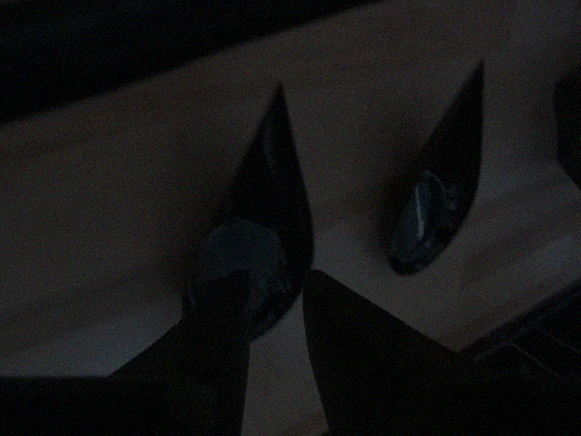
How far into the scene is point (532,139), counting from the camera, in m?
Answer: 0.235
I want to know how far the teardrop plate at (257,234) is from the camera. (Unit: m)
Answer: 0.139
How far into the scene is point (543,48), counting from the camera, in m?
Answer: 0.208
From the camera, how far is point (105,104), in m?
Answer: 0.110
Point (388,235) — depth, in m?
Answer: 0.192
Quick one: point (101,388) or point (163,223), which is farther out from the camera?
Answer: point (163,223)
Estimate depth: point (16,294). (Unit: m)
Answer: 0.114
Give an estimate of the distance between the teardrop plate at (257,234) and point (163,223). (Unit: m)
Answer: 0.030
